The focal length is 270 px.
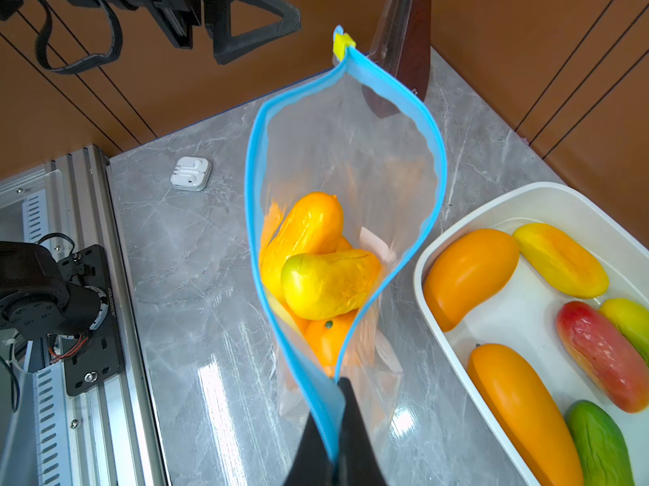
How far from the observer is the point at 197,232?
46.0 centimetres

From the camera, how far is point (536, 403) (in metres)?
0.286

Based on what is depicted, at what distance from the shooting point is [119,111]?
51.8 centimetres

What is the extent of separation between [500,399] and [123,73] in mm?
708

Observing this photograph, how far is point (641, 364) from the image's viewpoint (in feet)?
0.995

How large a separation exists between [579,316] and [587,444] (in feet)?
0.428

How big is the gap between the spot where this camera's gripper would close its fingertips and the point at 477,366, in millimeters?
290

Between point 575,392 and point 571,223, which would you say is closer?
point 575,392

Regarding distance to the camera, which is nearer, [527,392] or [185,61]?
[527,392]

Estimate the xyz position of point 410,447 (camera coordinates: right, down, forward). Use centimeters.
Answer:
(10.6, 23.2, 33.3)

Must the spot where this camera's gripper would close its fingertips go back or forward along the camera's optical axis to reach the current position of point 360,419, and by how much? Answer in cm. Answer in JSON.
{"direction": "back", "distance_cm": 2.2}

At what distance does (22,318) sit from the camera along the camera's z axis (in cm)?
31.2

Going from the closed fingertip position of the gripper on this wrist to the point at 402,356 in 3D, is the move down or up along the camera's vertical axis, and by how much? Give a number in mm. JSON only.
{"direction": "down", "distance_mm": 95}

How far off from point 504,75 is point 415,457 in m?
0.604

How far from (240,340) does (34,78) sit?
49.2cm

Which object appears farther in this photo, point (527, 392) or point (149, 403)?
point (149, 403)

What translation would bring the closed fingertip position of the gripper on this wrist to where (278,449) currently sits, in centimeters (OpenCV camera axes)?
(-6.0, 18.8, 24.6)

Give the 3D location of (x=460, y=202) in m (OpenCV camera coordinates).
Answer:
(0.231, -0.064, 0.449)

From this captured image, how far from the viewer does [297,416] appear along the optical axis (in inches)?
13.87

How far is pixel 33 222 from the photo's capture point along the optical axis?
485 millimetres

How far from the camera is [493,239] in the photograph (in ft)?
1.151

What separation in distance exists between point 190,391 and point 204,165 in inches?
13.23

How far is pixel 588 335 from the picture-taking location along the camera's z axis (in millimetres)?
322

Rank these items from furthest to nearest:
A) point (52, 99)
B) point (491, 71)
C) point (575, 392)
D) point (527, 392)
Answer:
1. point (491, 71)
2. point (52, 99)
3. point (575, 392)
4. point (527, 392)

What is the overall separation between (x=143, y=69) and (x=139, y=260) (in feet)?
1.019

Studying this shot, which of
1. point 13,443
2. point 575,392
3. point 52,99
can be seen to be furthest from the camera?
point 52,99

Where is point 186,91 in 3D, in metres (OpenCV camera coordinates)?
(-0.267, -0.275, 0.536)
